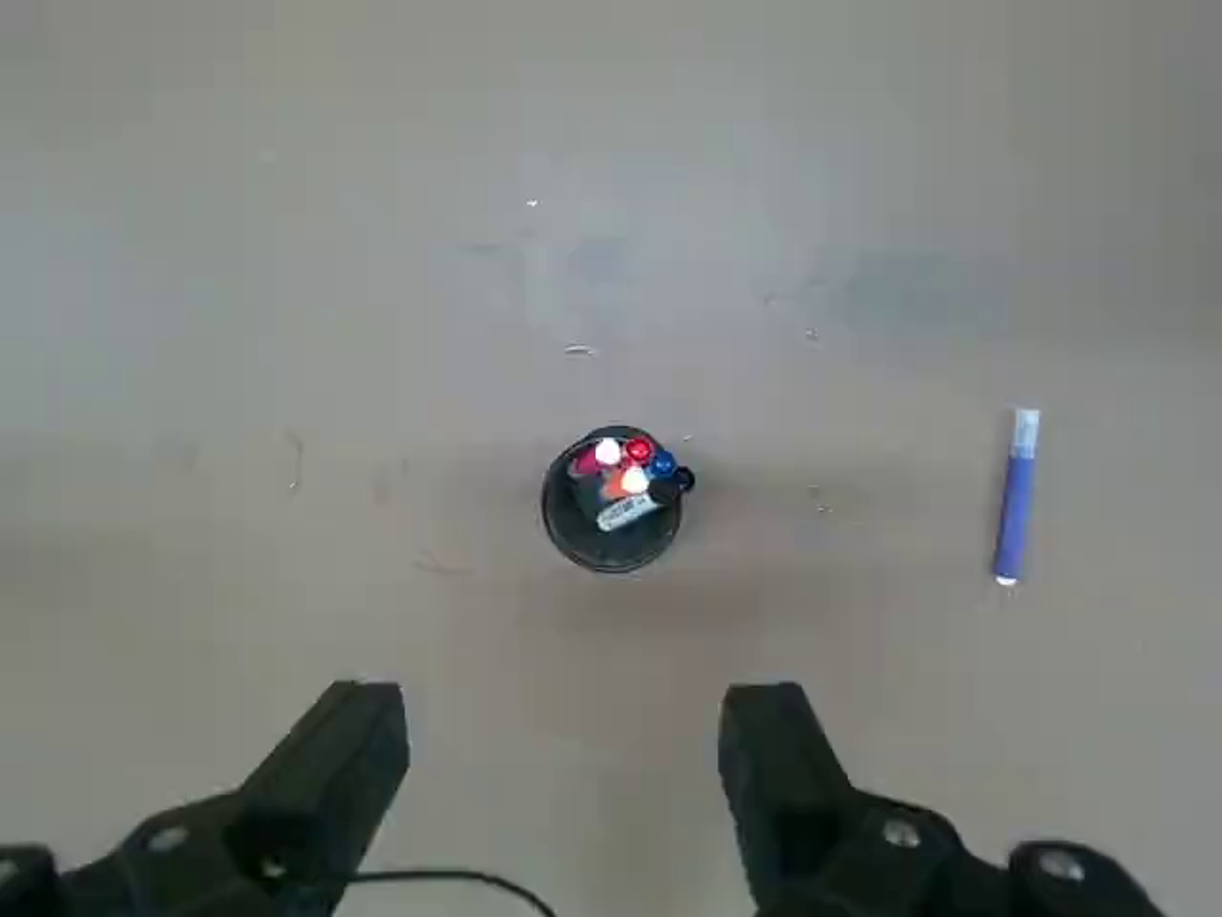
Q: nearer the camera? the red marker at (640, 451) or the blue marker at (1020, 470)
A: The red marker.
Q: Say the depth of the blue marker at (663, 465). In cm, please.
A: 43.3 cm.
